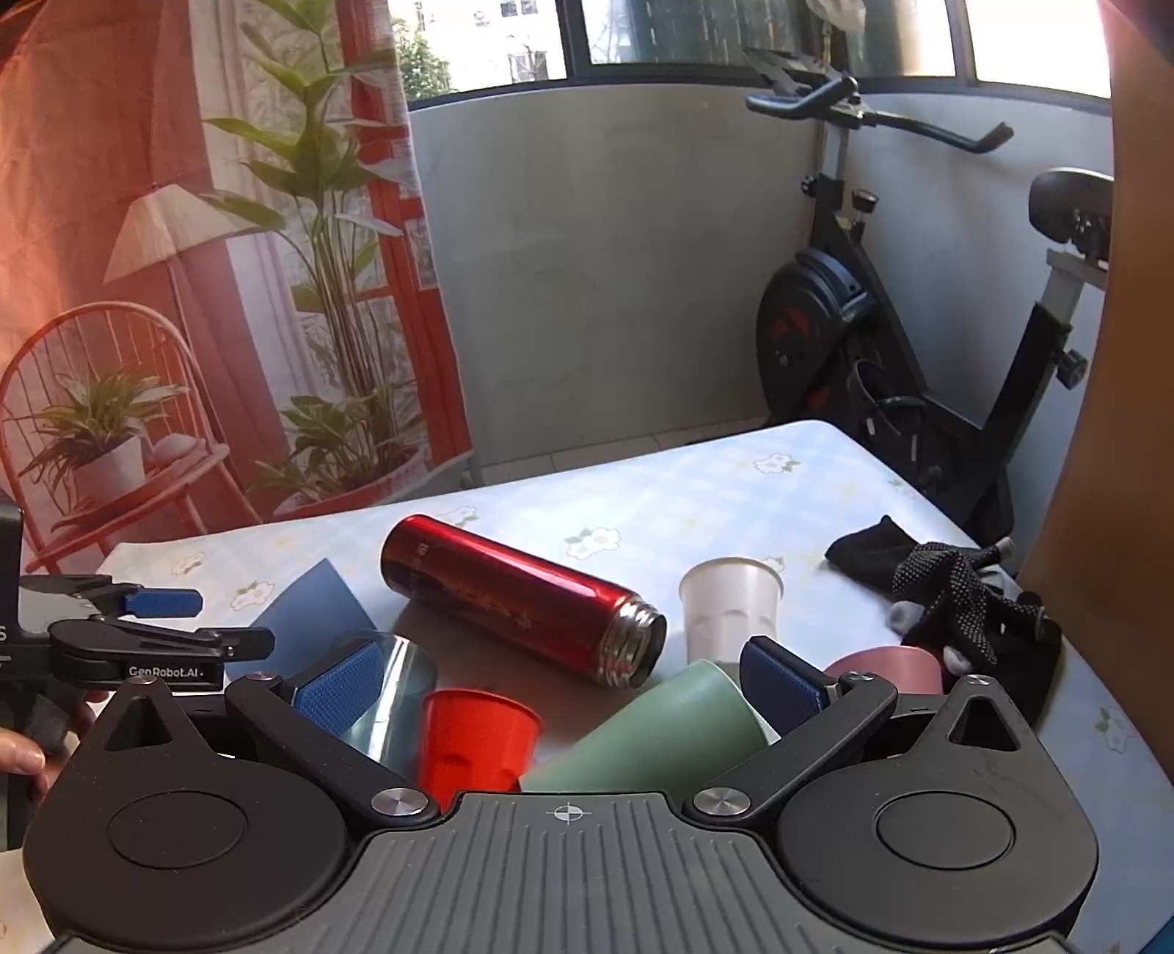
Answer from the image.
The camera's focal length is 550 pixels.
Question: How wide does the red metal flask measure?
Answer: approx. 5.4 centimeters

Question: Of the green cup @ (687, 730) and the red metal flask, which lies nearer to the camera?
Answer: the green cup

